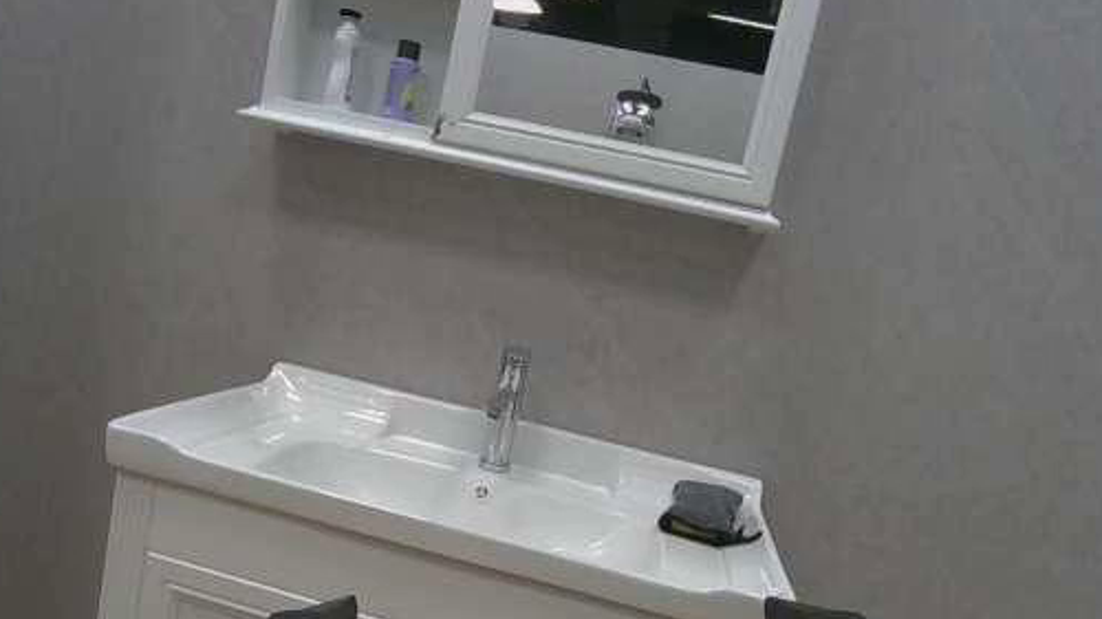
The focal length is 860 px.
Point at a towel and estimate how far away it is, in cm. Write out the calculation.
Position in the image: (710, 512)
Edge pixels: (670, 501), (761, 527)
Apparent size = sqrt((761 - 670)**2 + (527 - 501)**2) = 95 px
Actual size ~ 12.8 cm
Depth = focal length * actual size / apparent size = 860 * 12.8 / 95 = 115.9 cm
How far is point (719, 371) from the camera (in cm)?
132.3
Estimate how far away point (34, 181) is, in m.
1.460
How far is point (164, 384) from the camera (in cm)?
147.9
